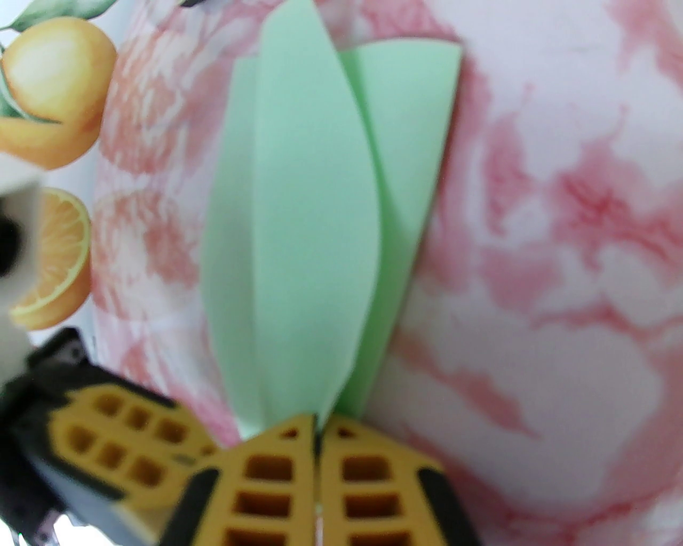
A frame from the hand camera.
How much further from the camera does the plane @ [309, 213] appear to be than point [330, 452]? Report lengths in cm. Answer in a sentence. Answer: That's about 2.1 cm.
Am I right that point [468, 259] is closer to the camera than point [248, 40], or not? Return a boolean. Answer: True
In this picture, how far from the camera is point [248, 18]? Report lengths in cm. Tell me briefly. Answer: Around 12.4 cm.
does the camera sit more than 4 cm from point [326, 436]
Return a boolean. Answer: True
